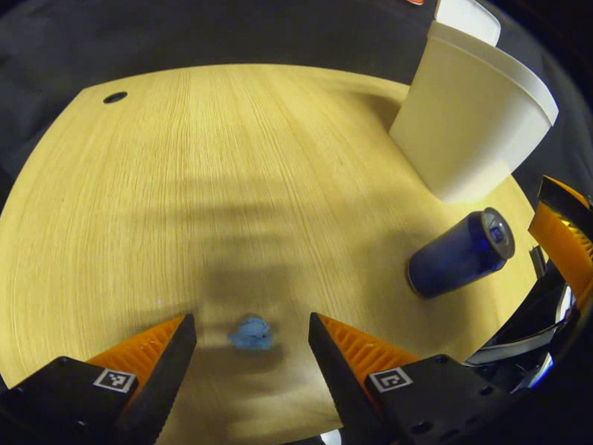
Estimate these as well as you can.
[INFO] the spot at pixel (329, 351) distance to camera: 10.4 centimeters.
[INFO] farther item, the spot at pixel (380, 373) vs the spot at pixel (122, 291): The spot at pixel (122, 291).
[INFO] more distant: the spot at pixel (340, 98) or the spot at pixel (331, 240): The spot at pixel (340, 98).
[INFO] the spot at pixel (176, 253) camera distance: 16.2 centimeters.
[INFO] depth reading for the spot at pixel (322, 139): 28.1 centimeters.
